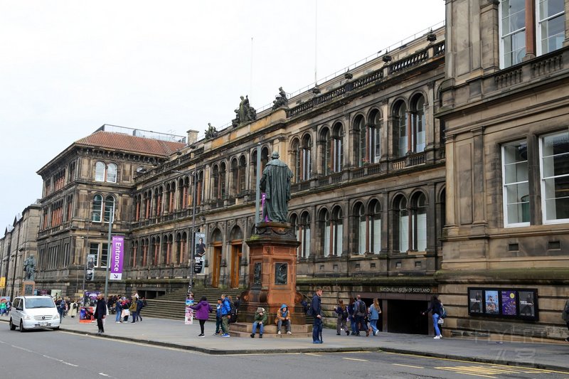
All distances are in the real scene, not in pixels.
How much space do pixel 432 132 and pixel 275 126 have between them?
15465mm

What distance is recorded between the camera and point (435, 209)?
101 feet

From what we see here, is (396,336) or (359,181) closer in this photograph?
(396,336)

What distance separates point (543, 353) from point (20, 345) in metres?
16.1

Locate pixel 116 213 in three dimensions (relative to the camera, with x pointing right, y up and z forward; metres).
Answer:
(-19.31, -2.78, 73.06)

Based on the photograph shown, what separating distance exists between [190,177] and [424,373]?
46663 millimetres

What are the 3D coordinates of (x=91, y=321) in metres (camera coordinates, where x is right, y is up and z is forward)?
(-12.11, -8.30, 39.91)

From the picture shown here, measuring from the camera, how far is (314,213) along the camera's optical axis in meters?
39.6

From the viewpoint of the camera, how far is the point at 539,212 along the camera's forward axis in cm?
2119

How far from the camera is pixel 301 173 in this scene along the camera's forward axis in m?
42.1

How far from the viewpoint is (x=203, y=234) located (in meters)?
51.6

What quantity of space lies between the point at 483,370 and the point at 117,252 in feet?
166

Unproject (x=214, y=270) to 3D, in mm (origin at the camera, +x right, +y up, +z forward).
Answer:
(-5780, -6690, 52500)

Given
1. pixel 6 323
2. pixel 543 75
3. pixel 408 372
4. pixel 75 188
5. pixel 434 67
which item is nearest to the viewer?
pixel 408 372

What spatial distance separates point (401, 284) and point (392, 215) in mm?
4063

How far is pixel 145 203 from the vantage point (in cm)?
7038

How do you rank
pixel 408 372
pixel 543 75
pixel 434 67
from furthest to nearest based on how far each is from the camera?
pixel 434 67 → pixel 543 75 → pixel 408 372

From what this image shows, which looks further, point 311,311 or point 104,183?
point 104,183

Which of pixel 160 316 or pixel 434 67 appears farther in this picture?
pixel 160 316

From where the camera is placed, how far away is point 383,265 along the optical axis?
109 feet

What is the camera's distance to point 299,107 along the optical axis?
141 feet

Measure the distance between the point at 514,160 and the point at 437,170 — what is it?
7.92 m

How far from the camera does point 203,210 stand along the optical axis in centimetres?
5519
